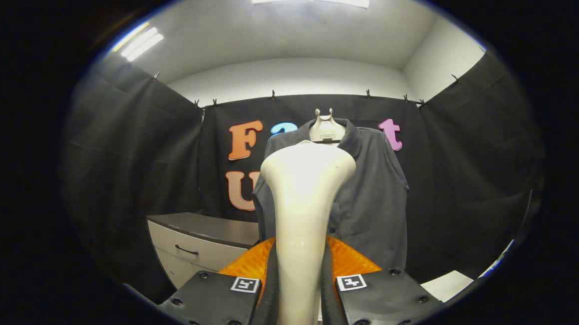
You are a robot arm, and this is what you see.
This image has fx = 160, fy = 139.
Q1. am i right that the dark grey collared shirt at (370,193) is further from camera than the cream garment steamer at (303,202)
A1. yes

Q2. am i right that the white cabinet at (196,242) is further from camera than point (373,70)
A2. no

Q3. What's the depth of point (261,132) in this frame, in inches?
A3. 49.0 inches

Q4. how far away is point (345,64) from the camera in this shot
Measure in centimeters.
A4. 184.4 centimeters

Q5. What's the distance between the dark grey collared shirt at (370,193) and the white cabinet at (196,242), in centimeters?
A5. 59.2 centimeters

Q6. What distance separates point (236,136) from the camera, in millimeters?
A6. 1269 millimeters

